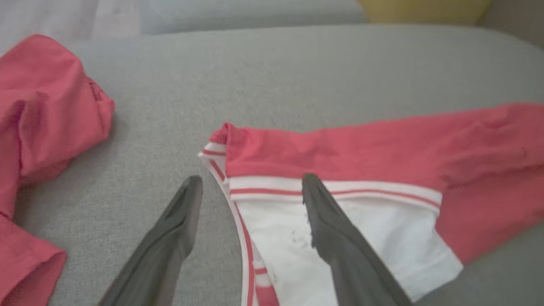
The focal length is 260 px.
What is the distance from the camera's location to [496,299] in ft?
0.658

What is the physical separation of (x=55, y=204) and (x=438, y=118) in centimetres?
36.1

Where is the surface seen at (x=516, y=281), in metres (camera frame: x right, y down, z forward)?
(0.201, 0.105, 0.211)

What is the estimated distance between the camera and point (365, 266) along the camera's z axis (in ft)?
0.215

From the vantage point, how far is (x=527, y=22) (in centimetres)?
66.9

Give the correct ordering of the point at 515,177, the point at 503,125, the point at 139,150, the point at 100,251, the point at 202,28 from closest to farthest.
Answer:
the point at 100,251 < the point at 139,150 < the point at 515,177 < the point at 503,125 < the point at 202,28

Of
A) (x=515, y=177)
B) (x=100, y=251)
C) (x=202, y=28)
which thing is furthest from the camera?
(x=202, y=28)

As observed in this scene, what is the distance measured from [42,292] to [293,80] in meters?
0.299

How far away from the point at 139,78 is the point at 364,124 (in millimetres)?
253

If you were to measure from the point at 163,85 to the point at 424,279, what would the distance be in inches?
11.67

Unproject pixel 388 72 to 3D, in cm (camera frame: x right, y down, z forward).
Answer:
(15.4, -10.6, 35.2)

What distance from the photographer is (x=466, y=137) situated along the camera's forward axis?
0.245 m

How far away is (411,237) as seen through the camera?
180mm

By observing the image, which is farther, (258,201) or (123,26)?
(123,26)

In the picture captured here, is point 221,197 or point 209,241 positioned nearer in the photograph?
point 209,241

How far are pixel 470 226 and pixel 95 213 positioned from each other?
0.291 metres

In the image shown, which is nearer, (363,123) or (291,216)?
(291,216)

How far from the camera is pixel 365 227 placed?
179 millimetres

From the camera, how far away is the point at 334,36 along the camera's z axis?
0.415 m

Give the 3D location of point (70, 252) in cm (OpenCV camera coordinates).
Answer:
(-13.8, 6.8, 15.9)

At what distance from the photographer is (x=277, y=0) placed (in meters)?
0.594

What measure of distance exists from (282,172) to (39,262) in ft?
0.556

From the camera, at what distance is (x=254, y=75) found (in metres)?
0.313
